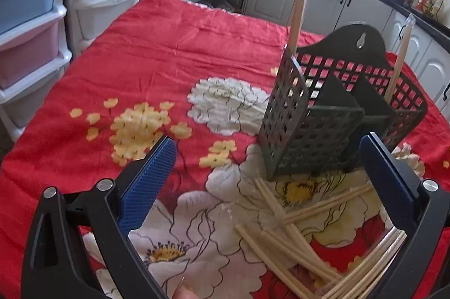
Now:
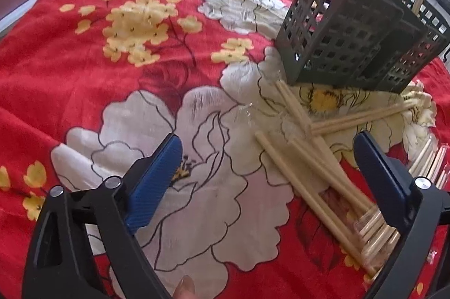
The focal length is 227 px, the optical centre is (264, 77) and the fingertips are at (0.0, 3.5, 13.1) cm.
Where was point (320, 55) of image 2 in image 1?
[291, 156]
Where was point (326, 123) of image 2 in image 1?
[298, 212]
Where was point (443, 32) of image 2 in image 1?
[419, 106]
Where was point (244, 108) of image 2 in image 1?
[225, 207]
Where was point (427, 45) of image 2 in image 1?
[400, 125]
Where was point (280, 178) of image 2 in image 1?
[255, 258]
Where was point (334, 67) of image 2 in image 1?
[308, 161]
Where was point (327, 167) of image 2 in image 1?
[295, 250]
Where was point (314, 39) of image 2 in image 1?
[283, 147]
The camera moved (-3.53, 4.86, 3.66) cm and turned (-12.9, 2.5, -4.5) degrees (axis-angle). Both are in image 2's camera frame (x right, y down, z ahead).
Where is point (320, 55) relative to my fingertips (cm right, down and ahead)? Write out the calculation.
Match in image 1: (291, 156)
Lens distortion: too large to triangulate
Depth ≈ 18.4 cm
Right of the camera ≈ 4.7 cm
Down from the camera ≈ -1.8 cm
From the fingertips = (right, down, depth) − fingertips = (4.7, -1.8, 18.4) − (0.0, 3.5, 13.1) = (4.7, -5.3, 5.3) cm
Between the fingers? no
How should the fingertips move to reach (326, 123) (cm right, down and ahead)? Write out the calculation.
Match in image 1: (298, 212)
Lens distortion: noticeable, but triangulation still works here
With the camera's turn undone = (298, 212) rotated by (12.9, -2.5, 4.5) degrees = (277, 151)
Disparity in x = 277 − 326 = -49 px
Pixels from centre = 277 − 264 = 13 px
Depth = (focal length × move right − pixels from centre × move ahead) / disparity = (227 × (-3.53) − 13 × 3.66) / (-49) = (-801.31 − 47.58) / (-49) = -848.89 / (-49) = 17.3 cm
Right of the camera ≈ 5.0 cm
Down from the camera ≈ 3.6 cm
From the fingertips = (right, down, depth) − fingertips = (5.0, 3.6, 17.3) − (0.0, 3.5, 13.1) = (5.0, 0.1, 4.2) cm
Between the fingers? no
